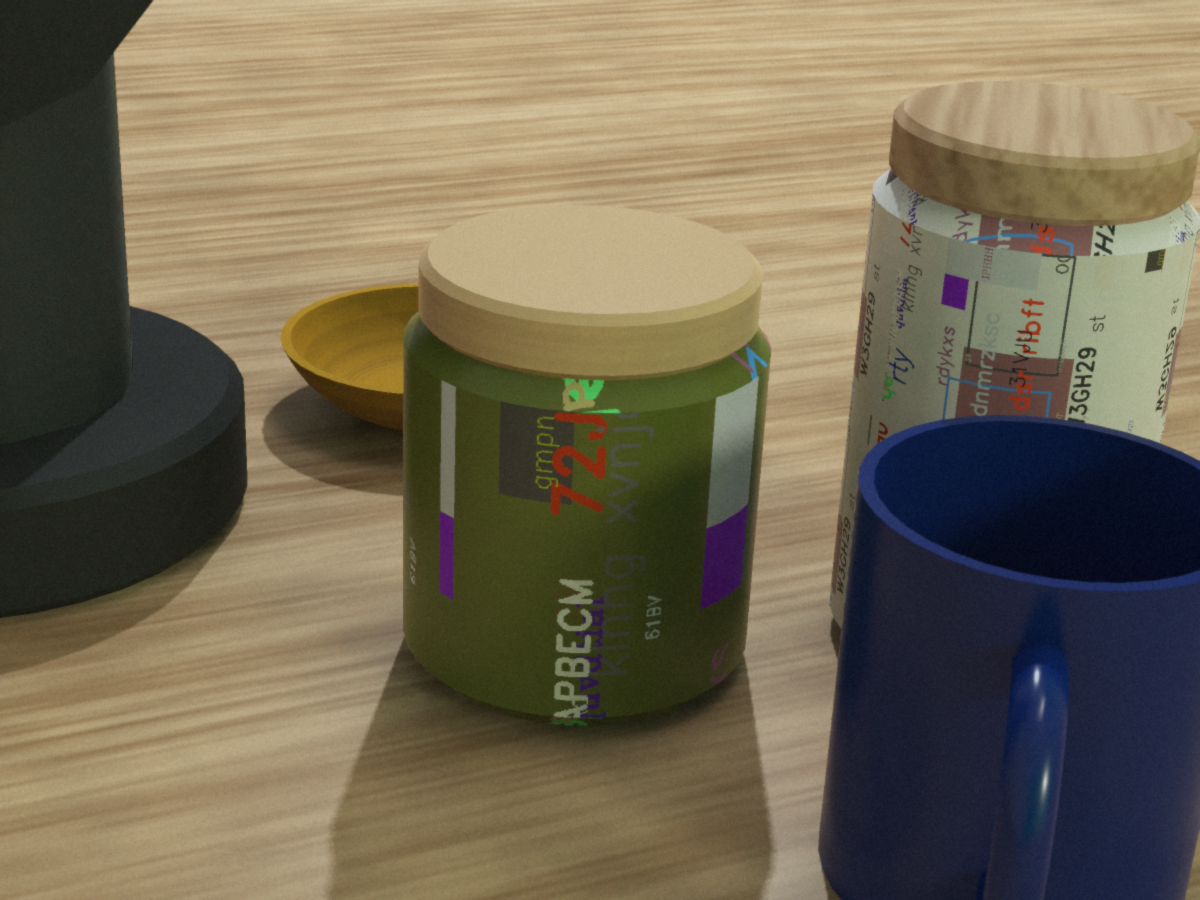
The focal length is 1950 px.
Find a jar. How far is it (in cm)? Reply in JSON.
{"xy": [582, 460], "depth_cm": 41.3}
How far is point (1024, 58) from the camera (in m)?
1.07
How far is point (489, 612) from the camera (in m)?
0.43
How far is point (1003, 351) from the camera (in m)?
0.42
